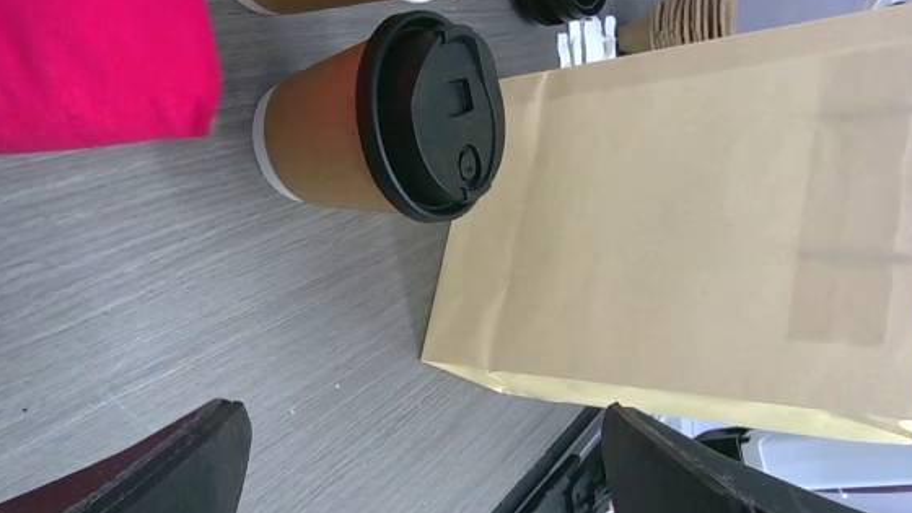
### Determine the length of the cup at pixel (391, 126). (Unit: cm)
approx. 11.3 cm

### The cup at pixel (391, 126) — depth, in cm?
approx. 25.0 cm

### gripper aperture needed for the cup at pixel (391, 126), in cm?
approx. 7.9 cm

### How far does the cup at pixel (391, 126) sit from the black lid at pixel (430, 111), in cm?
approx. 1.9 cm

